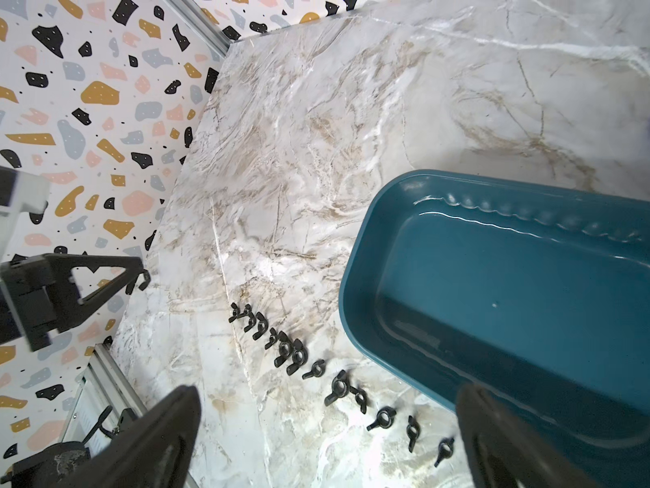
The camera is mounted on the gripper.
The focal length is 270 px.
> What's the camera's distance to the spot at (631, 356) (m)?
Looks like 0.194m.
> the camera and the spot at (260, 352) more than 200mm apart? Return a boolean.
true
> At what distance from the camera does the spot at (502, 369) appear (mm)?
Depth: 232mm.
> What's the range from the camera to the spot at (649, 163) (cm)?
Somewhere near 21.6cm.
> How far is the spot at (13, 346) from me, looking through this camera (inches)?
21.1in or so.
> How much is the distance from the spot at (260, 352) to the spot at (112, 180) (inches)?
It comes to 19.7in.
